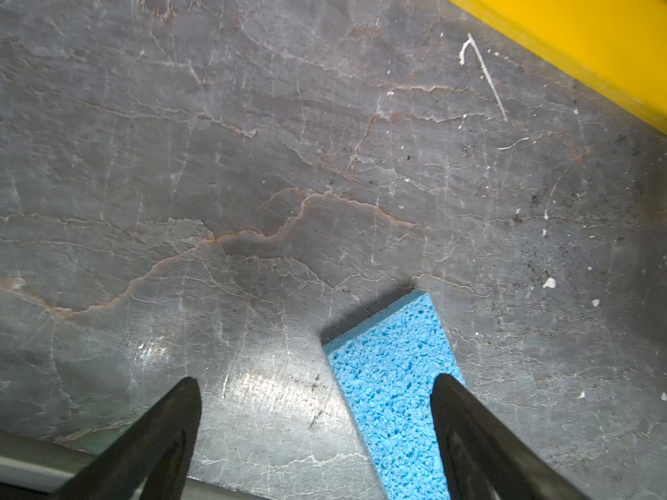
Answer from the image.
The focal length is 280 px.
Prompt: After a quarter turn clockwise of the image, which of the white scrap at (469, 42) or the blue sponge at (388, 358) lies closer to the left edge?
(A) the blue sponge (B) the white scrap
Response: (A) the blue sponge

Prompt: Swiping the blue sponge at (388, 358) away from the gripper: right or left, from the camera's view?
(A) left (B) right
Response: (B) right

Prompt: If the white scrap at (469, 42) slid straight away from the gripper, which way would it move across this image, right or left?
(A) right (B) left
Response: (A) right

